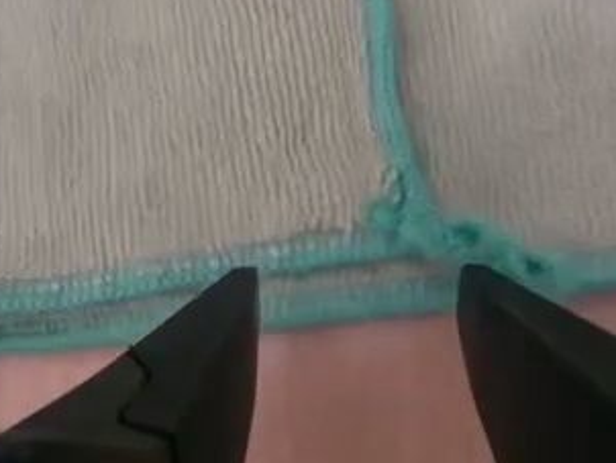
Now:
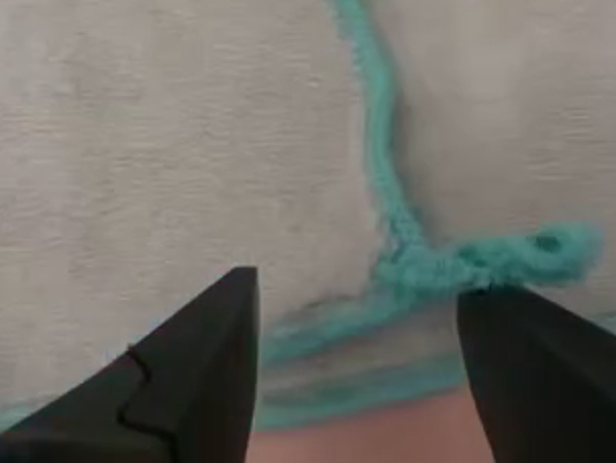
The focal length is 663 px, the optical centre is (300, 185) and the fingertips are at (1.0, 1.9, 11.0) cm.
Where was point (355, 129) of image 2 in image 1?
[358, 59]
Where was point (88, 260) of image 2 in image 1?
[69, 148]
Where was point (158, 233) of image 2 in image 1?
[144, 132]
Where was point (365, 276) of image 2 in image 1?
[360, 215]
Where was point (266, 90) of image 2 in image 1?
[268, 5]
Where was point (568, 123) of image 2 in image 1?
[564, 78]
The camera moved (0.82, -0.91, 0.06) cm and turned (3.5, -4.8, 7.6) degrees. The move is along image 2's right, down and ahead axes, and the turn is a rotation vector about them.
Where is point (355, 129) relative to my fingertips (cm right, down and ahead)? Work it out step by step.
In image 1: (358, 59)
Lens distortion: small
Corrected for the turn = (358, 59) rotated by (-3.5, 4.8, -7.6) degrees = (399, 89)
Parallax in x = 399 − 355 = 44 px
Pixels from centre = 399 − 300 = 99 px
Depth = (focal length × move right − pixels from centre × move ahead) ÷ parallax = (663 × 0.82 − 99 × 0.06) ÷ 44 = (543.66 − 5.94) ÷ 44 = 537.72 ÷ 44 = 12.2 cm
Right of the camera = (x − centre x) × depth ÷ focal length = (355 − 300) × 12.2 ÷ 663 = 1.0 cm
Down from the camera = (y − centre y) × depth ÷ focal length = (129 − 185) × 12.2 ÷ 663 = -1.0 cm
Offset = (right, down, depth) − fingertips = (1.0, -1.0, 12.2) − (1.0, 1.9, 11.0) = (0.0, -2.9, 1.2) cm
Would the fingertips close on that exact spot? no
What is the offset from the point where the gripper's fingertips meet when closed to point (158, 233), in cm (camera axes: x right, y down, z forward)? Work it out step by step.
In image 1: (144, 132)
Lens distortion: small
Corrected for the turn = (144, 132) rotated by (-3.5, 4.8, -7.6) degrees = (199, 190)
Parallax in y = 190 − 233 = -43 px
Pixels from centre = 190 − 185 = 5 px
Depth = (focal length × move down − pixels from centre × move ahead) ÷ parallax = (663 × (-0.91) − 5 × 0.06) ÷ (-43) = (-603.33 − 0.3) ÷ (-43) = -603.63 ÷ (-43) = 14.0 cm
Right of the camera = (x − centre x) × depth ÷ focal length = (158 − 300) × 14.0 ÷ 663 = -3.0 cm
Down from the camera = (y − centre y) × depth ÷ focal length = (233 − 185) × 14.0 ÷ 663 = 1.0 cm
Offset = (right, down, depth) − fingertips = (-3.0, 1.0, 14.0) − (1.0, 1.9, 11.0) = (-4.0, -0.9, 3.0) cm
Would the fingertips close on that exact spot? no
